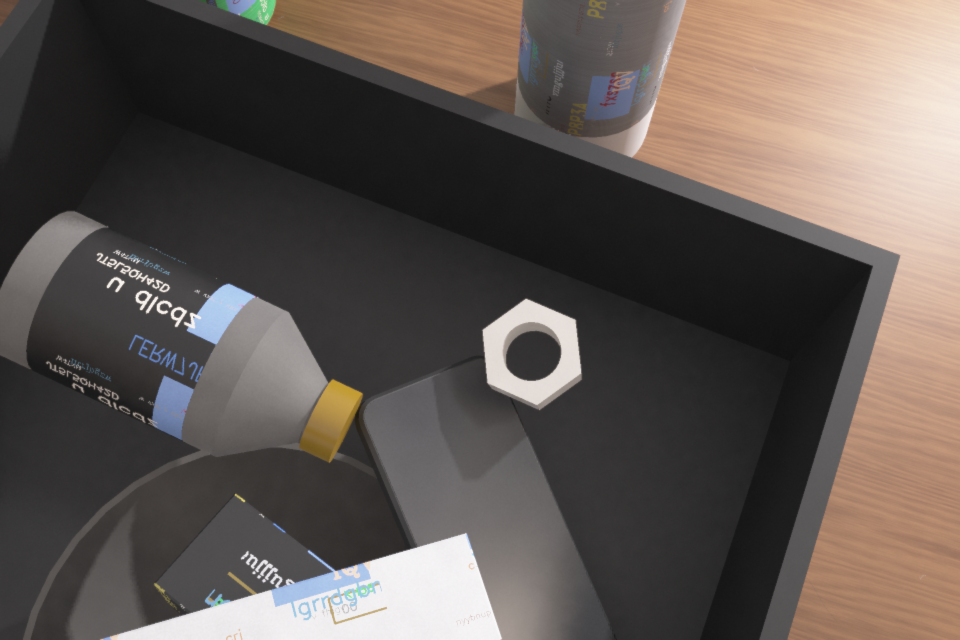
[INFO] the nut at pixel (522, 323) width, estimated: 3.9 cm
